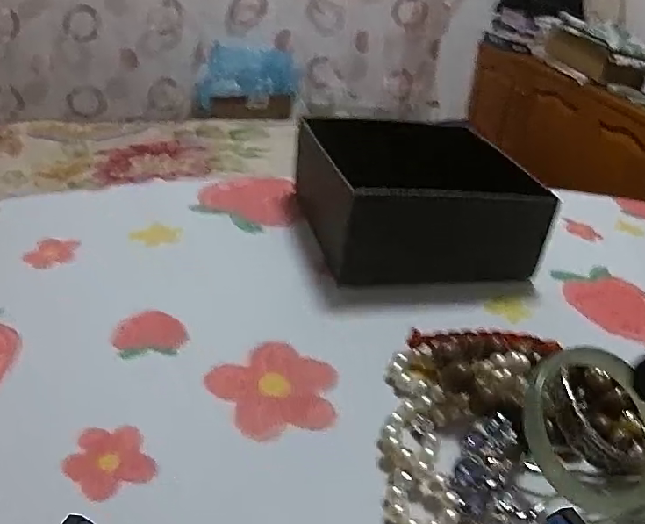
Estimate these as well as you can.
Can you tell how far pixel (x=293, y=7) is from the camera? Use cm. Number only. 198.5
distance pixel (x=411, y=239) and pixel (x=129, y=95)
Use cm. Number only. 198.4
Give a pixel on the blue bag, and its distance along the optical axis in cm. (x=247, y=72), 200.3 centimeters
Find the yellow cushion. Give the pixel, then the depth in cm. Not in frame
